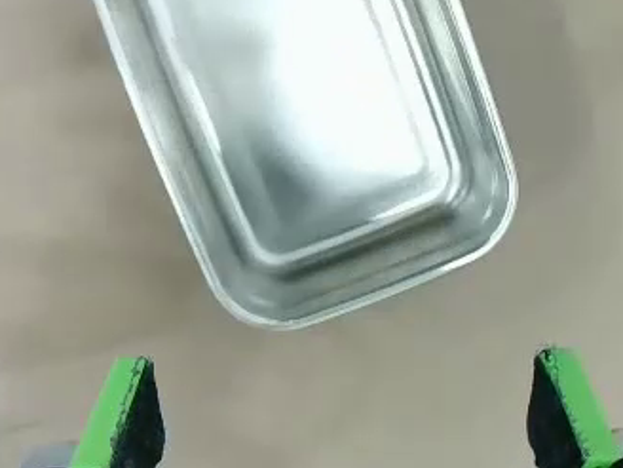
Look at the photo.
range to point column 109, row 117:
30.3 cm
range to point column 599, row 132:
31.2 cm
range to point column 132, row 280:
32.3 cm
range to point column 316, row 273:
30.8 cm
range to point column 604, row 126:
31.2 cm
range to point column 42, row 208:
31.3 cm
